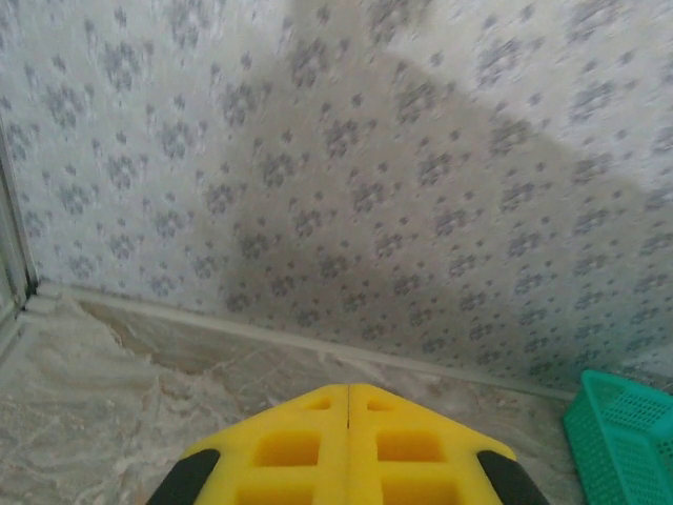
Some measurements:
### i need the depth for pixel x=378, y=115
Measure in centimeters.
Maybe 44.0 cm.

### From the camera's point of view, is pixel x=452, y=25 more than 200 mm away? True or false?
true

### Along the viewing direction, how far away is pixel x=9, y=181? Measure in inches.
It's 19.2 in away.

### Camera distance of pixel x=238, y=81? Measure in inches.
Depth: 16.3 in.

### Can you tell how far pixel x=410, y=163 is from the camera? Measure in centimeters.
It's 48.0 cm away.

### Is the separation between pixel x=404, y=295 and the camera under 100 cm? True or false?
true

